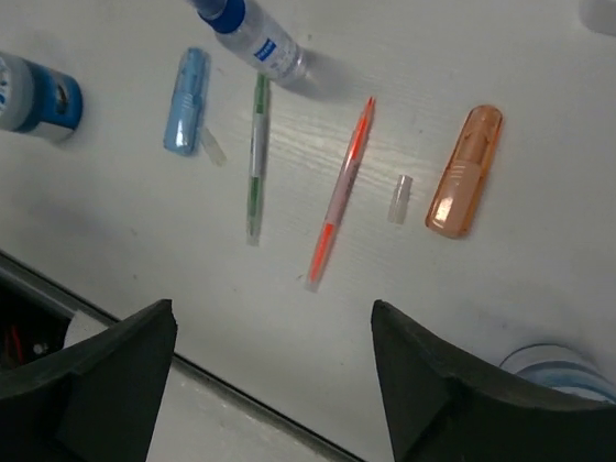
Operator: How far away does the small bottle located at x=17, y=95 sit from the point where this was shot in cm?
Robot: 34.6
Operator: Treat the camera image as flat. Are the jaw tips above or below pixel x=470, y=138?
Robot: below
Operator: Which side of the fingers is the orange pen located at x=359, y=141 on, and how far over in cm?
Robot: right by 5.4
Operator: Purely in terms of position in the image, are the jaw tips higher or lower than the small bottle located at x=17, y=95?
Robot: lower
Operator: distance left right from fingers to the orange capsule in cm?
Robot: right by 11.2
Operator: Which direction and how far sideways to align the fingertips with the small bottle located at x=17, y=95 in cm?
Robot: left by 21.6
